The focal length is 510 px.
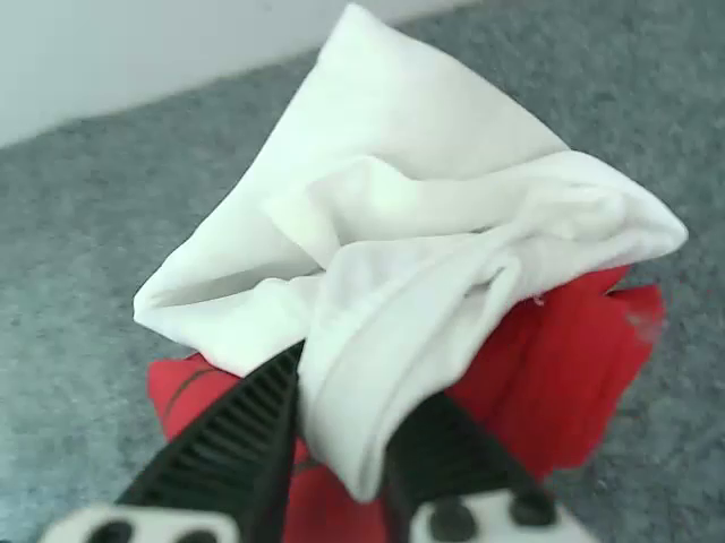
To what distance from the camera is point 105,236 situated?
337mm

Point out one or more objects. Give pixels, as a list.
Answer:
- white shirt (419, 215)

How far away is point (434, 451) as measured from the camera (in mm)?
94

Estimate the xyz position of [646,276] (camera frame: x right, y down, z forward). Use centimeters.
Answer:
(17.1, 0.2, 30.7)

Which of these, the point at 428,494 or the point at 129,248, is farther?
the point at 129,248

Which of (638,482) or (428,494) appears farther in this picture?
(638,482)

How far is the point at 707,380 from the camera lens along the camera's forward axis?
289 millimetres

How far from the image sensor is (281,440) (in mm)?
96

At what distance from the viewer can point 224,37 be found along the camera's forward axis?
350 millimetres

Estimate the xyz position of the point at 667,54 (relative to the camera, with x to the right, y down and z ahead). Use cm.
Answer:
(20.6, -14.7, 34.4)

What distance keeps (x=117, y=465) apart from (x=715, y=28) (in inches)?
18.76

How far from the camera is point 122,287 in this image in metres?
0.33

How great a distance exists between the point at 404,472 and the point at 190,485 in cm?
3.6

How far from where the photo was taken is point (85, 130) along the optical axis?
0.36m

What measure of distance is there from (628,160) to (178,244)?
29.3 centimetres

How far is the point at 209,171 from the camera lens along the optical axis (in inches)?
13.55

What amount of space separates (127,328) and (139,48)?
189 mm

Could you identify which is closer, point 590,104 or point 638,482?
point 638,482
